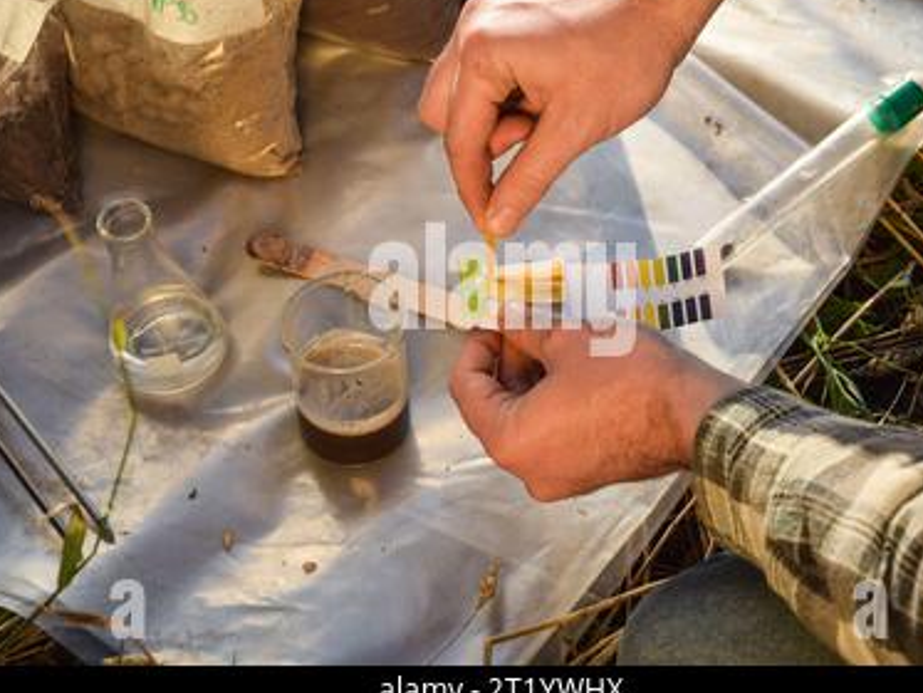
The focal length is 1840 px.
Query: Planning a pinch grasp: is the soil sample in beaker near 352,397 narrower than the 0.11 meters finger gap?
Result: Yes
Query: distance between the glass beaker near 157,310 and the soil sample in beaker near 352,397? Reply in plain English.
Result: The distance separating the glass beaker near 157,310 and the soil sample in beaker near 352,397 is roughly 0.145 meters.
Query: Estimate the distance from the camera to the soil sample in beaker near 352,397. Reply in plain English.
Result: Measured from the camera, the soil sample in beaker near 352,397 is 1.035 meters away.
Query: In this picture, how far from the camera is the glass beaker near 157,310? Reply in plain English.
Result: Measured from the camera, the glass beaker near 157,310 is 1.097 meters away.
